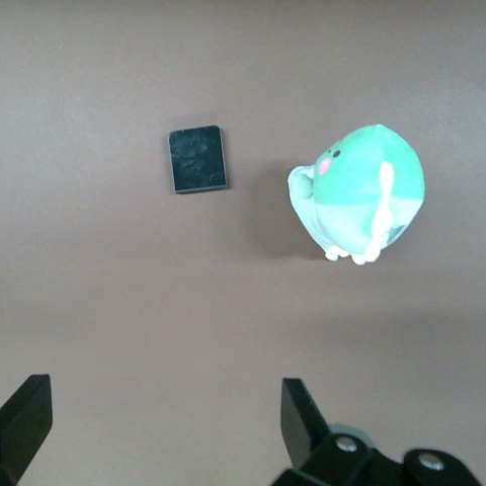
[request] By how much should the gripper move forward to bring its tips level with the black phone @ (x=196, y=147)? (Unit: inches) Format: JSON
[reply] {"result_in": 15.5}
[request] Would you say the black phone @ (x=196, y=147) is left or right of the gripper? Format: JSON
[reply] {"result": "right"}
